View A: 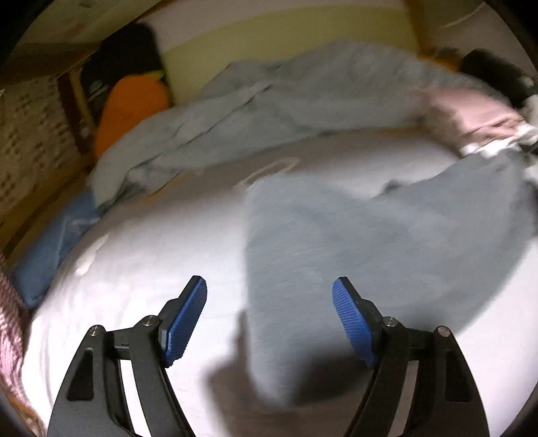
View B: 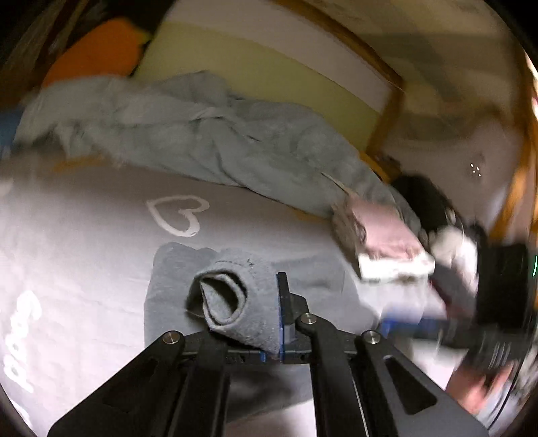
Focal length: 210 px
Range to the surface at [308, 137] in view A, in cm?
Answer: The depth is 46.7cm.
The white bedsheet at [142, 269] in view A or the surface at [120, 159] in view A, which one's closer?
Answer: The white bedsheet at [142, 269] in view A.
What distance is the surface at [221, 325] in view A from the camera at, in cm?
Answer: Close to 14.8cm.
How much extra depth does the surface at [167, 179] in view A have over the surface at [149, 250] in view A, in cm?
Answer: The gap is 25.3cm.
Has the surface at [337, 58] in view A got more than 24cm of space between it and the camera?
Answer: yes
